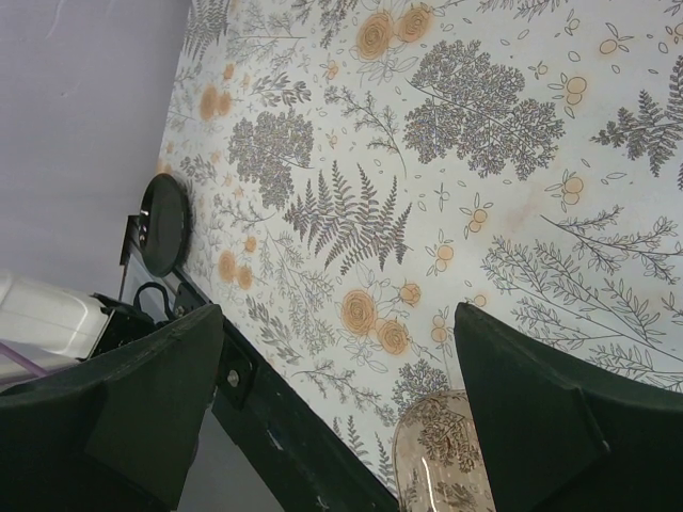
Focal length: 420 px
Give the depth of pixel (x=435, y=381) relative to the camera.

Judging by eye, pixel (x=435, y=381) is 312 millimeters from the camera.

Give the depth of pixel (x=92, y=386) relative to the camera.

Judging by eye, pixel (x=92, y=386) is 76 millimeters from the camera.

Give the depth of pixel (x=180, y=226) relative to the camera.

Judging by eye, pixel (x=180, y=226) is 563 millimeters from the camera.

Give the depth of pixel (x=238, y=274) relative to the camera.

Judging by eye, pixel (x=238, y=274) is 493 millimeters from the camera.

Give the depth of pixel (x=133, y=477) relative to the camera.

Judging by eye, pixel (x=133, y=477) is 87 millimeters from the camera.

